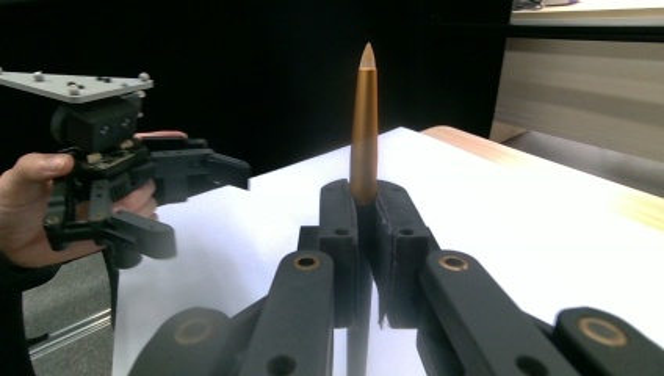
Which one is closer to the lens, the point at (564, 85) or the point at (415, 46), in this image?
the point at (415, 46)
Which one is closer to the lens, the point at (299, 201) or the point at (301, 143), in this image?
the point at (299, 201)
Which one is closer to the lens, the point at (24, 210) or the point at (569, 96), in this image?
the point at (24, 210)
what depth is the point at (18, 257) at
10.8 in
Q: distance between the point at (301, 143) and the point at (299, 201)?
21.1 in
